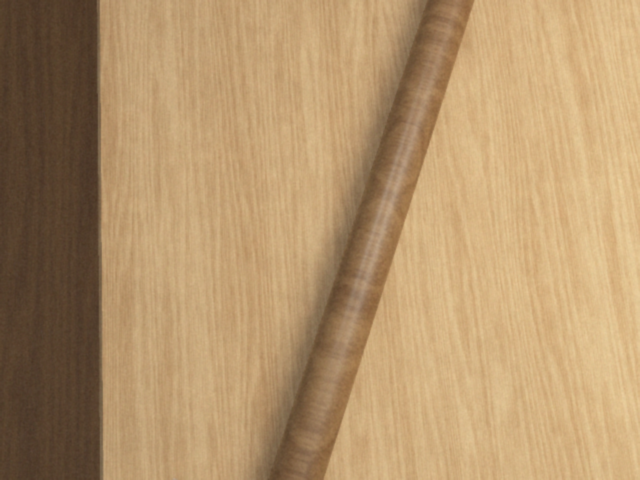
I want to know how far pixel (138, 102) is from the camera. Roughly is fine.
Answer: about 0.62 m
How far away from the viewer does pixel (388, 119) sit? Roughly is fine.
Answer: about 0.60 m
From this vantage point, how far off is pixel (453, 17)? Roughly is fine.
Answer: about 0.61 m
